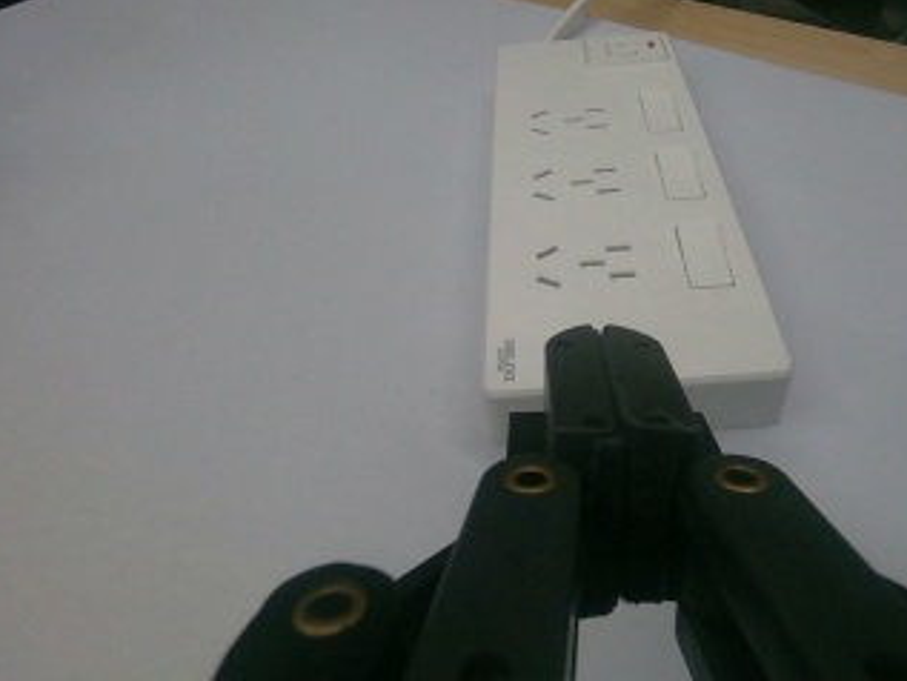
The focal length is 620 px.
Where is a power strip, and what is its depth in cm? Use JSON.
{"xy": [619, 244], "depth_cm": 20.3}
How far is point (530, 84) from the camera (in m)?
0.278
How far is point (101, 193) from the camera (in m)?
0.289
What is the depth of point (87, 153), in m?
0.316
